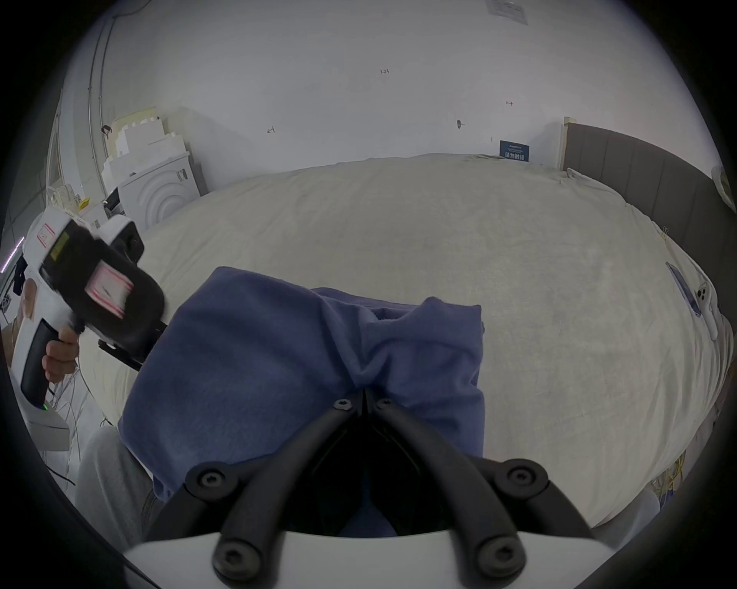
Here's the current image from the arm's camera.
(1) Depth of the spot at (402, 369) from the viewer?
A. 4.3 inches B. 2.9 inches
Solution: A.
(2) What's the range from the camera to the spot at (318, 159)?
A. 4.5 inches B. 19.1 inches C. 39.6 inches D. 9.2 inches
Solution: C.
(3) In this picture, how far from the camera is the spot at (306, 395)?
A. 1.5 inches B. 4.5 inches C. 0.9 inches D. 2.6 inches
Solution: B.
